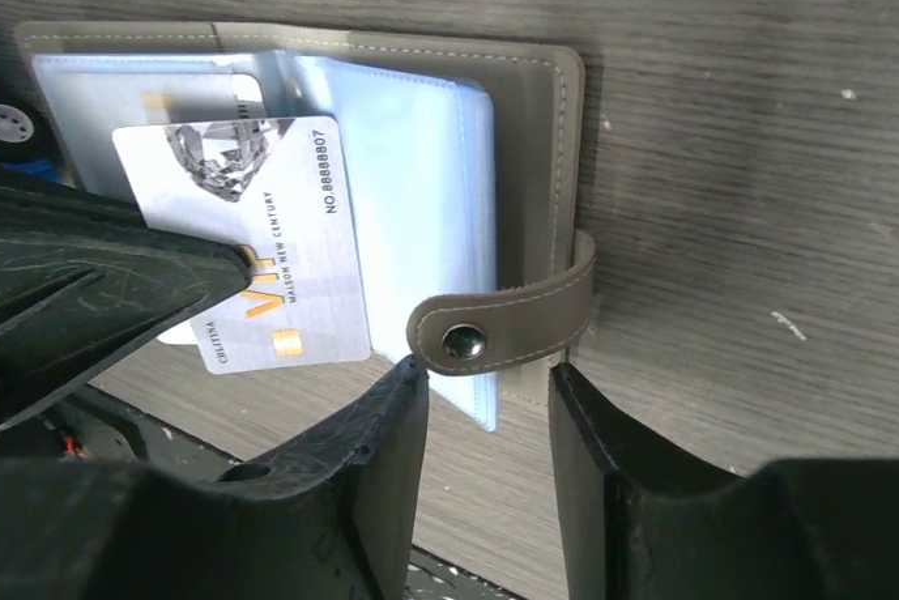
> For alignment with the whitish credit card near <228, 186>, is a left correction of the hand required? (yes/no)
Yes.
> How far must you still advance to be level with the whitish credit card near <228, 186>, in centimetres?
3.9
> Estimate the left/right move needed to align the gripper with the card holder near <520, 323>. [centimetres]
right by 0.8
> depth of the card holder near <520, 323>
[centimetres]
12.0
